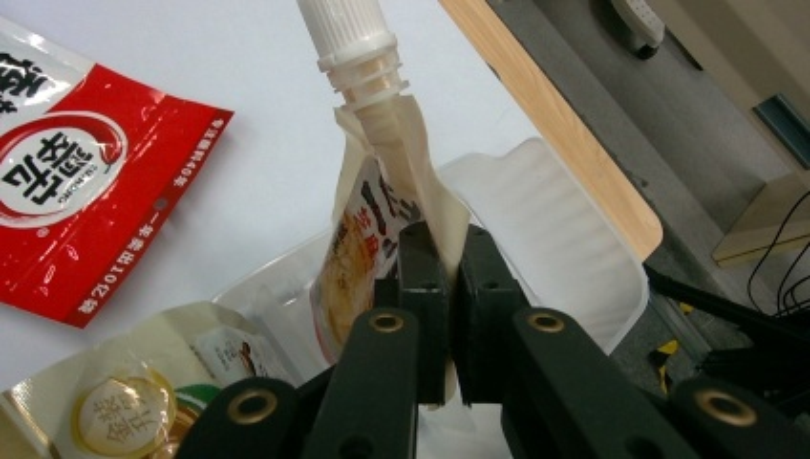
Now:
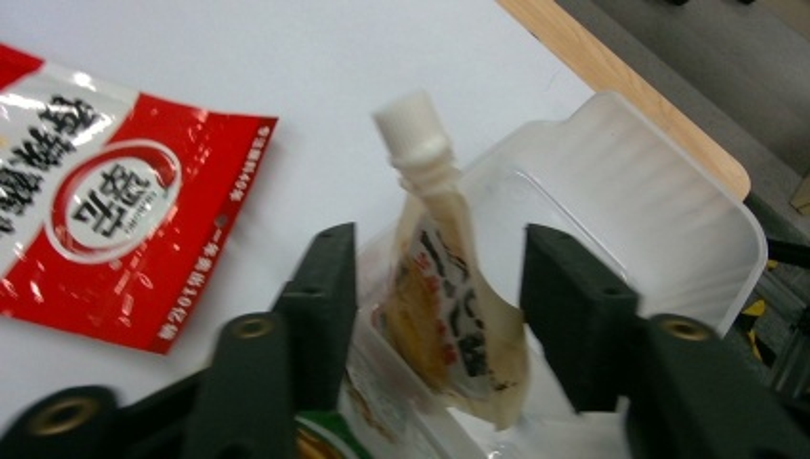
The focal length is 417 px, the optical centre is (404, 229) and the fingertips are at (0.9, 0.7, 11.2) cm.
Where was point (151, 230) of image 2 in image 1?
[86, 203]
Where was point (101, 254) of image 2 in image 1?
[28, 220]
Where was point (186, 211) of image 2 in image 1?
[126, 189]
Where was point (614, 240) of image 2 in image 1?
[532, 271]
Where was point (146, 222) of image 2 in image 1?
[82, 195]
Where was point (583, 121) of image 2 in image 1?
[516, 160]
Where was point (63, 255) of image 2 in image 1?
out of view
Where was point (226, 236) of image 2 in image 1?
[164, 219]
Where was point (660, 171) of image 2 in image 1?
[575, 215]
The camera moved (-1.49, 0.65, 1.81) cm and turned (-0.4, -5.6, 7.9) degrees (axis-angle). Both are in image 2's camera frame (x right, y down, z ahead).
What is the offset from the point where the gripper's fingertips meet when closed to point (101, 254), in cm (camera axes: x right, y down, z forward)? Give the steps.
Same point in image 1: (28, 220)
Lens distortion: small
Corrected for the turn = (28, 220) rotated by (0.4, 5.6, -7.9) degrees = (98, 263)
Shift in y = 263 - 254 = 9 px, too small to triangulate
Estimated depth ~ 22.6 cm
Right of the camera ~ -16.6 cm
Down from the camera ~ 1.4 cm
Offset = (right, down, depth) - fingertips = (-16.6, 1.4, 22.6) - (0.9, 0.7, 11.2) = (-17.5, 0.7, 11.4) cm
Between the fingers? no
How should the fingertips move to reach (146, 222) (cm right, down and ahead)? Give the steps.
Same point in image 1: (82, 195)
Lens distortion: small
Corrected for the turn = (82, 195) rotated by (0.4, 5.6, -7.9) degrees = (141, 233)
Shift in y = 233 - 222 = 11 px
Pixels from centre = 233 - 229 = 4 px
Depth = (focal length * move down - pixels from centre * move ahead) / shift = (417 * 0.65 - 4 * 1.81) / 11 = (271.05 - 7.24) / 11 = 263.81 / 11 = 24.0 cm
Right of the camera ~ -15.0 cm
Down from the camera ~ -0.4 cm
Offset = (right, down, depth) - fingertips = (-15.0, -0.4, 24.0) - (0.9, 0.7, 11.2) = (-15.9, -1.1, 12.8) cm
Between the fingers? no
